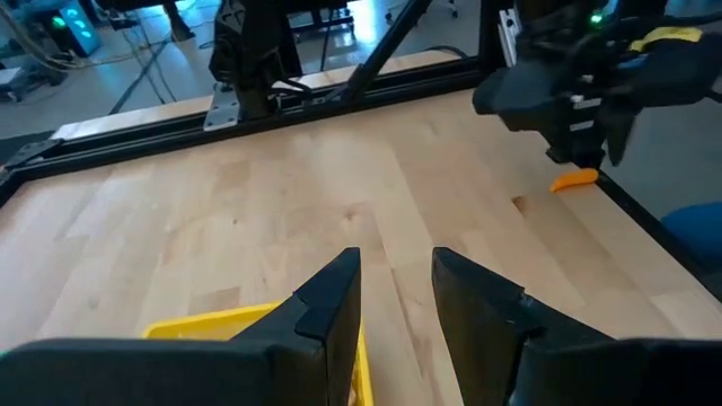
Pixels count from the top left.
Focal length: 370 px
Q1. Suppose you drive the end effector forward by 20 cm. Would you still come up short of the yellow basket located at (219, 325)?
A. Yes
B. No
A1. B.

Q2. Determine the left-right offset of the yellow basket from the fingertips.
A. 11.2 cm right
B. 11.2 cm left
A2. B.

Q3. Is the yellow basket higher or lower than the gripper's aim point in the wrist camera, and by what distance?
A. 11.0 cm down
B. 11.0 cm up
A3. A.

